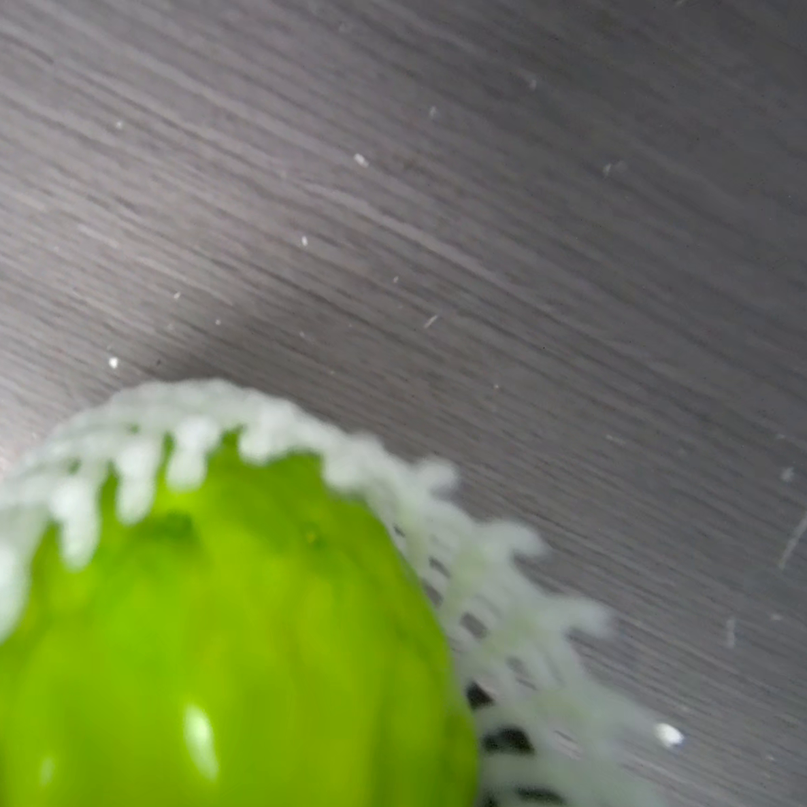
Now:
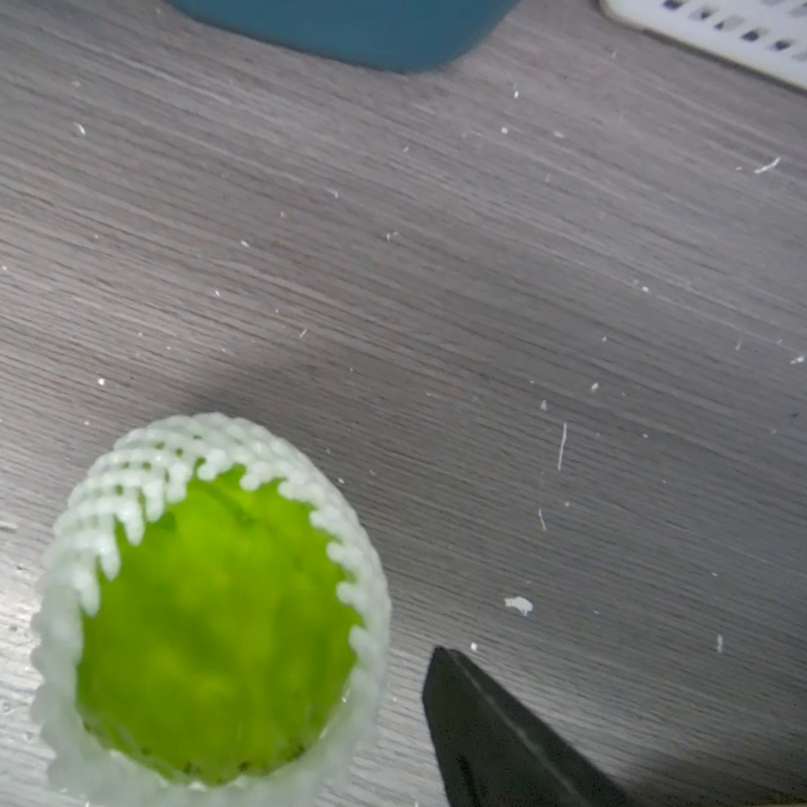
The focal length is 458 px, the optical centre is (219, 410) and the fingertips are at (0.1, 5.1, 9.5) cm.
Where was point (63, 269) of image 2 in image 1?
[64, 177]
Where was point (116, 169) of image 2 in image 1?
[161, 4]
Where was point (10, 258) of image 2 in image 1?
out of view
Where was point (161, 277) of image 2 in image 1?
[218, 206]
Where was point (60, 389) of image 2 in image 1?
[53, 367]
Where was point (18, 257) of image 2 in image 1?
out of view
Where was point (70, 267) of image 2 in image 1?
[75, 175]
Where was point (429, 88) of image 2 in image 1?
out of view
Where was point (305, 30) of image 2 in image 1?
out of view
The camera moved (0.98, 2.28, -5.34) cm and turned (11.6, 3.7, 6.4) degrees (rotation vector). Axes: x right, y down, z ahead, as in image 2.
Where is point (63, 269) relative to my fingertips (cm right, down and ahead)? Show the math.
Same point in image 1: (64, 177)
Lens distortion: small
Without the rotation = (64, 177) rotated by (-11.6, -3.7, -6.4) degrees = (24, 299)
Shift in x = 24 - 63 = -39 px
Pixels from centre = 24 - 219 = -195 px
Depth = (focal length * move right - pixels from centre * move ahead) / shift = (458 * 0.98 - (-195) * (-5.34)) / (-39) = (448.84 - 1041.3) / (-39) = -592.46 / (-39) = 15.2 cm
Right of the camera: about -5.2 cm
Down from the camera: about -4.4 cm
From the fingertips = (right, down, depth) - fingertips = (-5.2, -4.4, 15.2) - (0.1, 5.1, 9.5) = (-5.3, -9.5, 5.7) cm
Would the fingertips close on that exact spot? no
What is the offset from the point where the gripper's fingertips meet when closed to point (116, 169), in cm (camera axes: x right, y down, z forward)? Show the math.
Same point in image 1: (161, 4)
Lens distortion: small, but non-square pixels can throw off triangulation
Depth: about 15.8 cm
Right of the camera: about -3.5 cm
Down from the camera: about -7.8 cm
From the fingertips = (right, down, depth) - fingertips = (-3.5, -7.8, 15.8) - (0.1, 5.1, 9.5) = (-3.6, -12.9, 6.3) cm
Would the fingertips close on that exact spot? no
